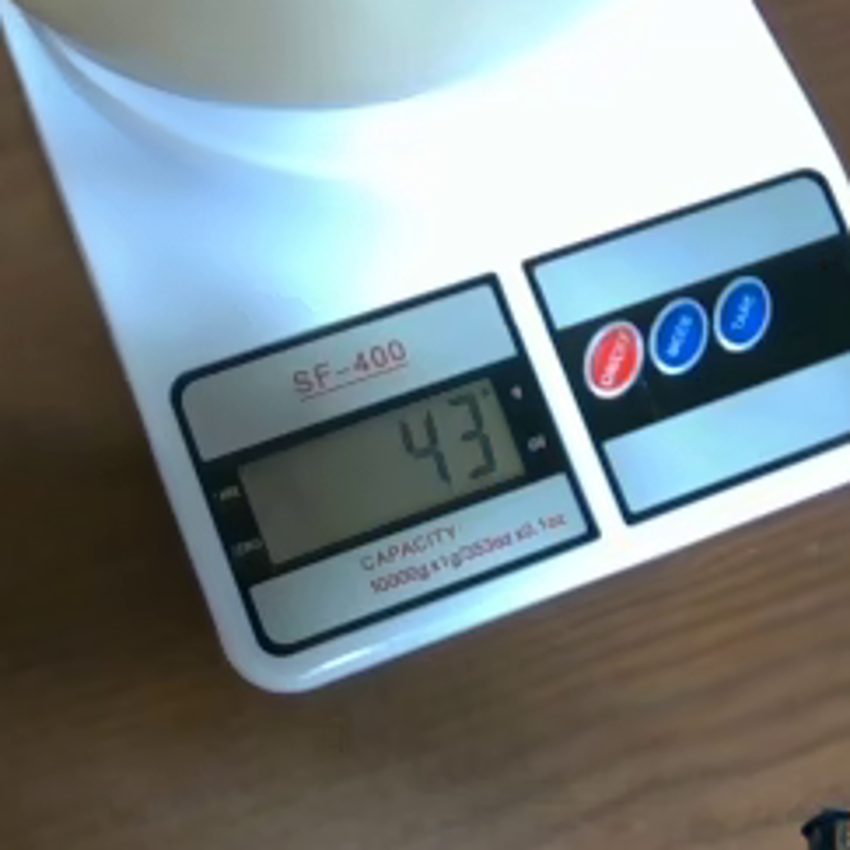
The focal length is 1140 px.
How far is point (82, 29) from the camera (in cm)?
17.5
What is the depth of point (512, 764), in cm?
21.9
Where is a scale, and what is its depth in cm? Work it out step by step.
Position in the image: (512, 337)
Opposite edges: (120, 358), (806, 105)
Apparent size = √((806 − 120)² + (358 − 105)²) = 731 px
Physical size ≈ 15.0 cm
Depth = focal length × physical size / apparent size = 1140 × 15.0 / 731 = 23.4 cm
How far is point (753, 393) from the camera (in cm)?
22.4
